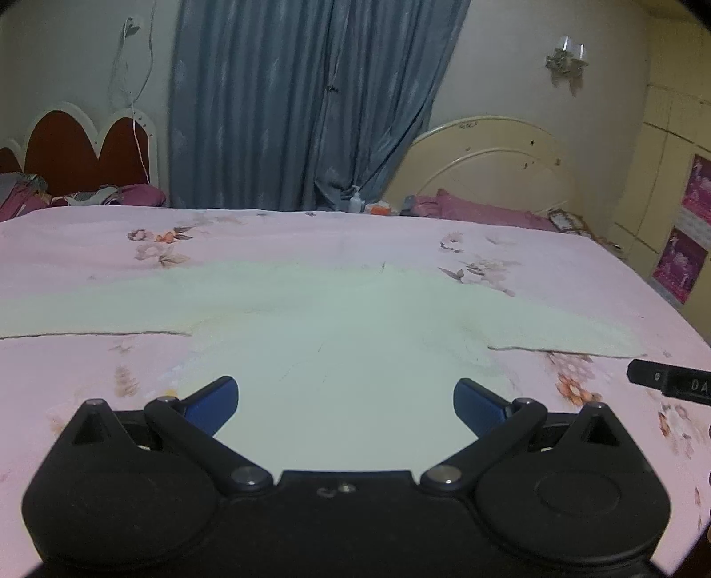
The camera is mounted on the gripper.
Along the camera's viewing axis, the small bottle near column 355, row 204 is 5 feet out.
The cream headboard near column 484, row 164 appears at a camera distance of 6 feet.
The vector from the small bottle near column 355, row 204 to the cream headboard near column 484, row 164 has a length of 3 feet.
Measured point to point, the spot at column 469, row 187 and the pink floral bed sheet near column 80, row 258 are 6 feet apart.
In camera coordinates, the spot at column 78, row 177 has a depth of 4 feet.
